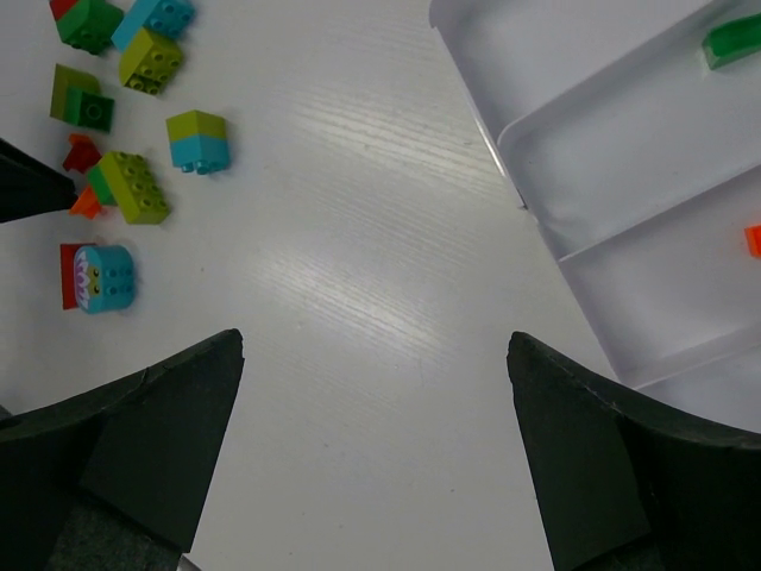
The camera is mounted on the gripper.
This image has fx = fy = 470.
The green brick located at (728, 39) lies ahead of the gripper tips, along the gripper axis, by 166 mm.
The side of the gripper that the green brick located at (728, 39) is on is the right.
